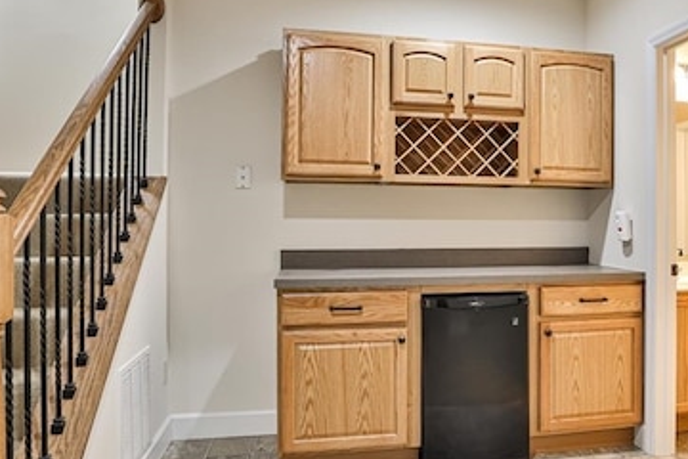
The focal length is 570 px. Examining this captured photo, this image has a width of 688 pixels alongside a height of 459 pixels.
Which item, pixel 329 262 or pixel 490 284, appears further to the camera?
pixel 329 262

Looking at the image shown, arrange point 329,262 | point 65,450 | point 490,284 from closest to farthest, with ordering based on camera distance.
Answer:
point 65,450 → point 490,284 → point 329,262

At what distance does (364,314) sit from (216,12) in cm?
187

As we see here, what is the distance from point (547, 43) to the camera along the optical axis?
3.40 meters

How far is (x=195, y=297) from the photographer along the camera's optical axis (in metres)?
3.28

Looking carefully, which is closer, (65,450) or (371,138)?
(65,450)

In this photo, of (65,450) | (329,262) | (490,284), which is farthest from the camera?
(329,262)

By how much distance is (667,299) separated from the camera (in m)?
2.68

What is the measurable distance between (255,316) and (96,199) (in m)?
0.99

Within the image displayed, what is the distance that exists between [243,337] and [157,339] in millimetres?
455

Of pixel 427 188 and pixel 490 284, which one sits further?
pixel 427 188

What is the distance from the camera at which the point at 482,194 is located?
3.36m

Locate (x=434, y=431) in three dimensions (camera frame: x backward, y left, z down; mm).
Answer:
(-2704, -445, 967)

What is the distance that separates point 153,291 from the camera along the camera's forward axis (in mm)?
2949

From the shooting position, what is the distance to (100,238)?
2360 mm

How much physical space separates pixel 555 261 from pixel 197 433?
227cm

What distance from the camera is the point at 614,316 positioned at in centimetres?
277

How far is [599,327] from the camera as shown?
277cm

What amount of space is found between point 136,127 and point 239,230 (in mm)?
738

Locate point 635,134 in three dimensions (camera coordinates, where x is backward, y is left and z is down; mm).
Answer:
(-2858, -1570, -512)

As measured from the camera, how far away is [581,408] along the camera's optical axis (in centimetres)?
276

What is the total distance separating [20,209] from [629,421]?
9.15 feet

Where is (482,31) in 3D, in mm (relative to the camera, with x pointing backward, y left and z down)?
(-3363, -847, -1198)
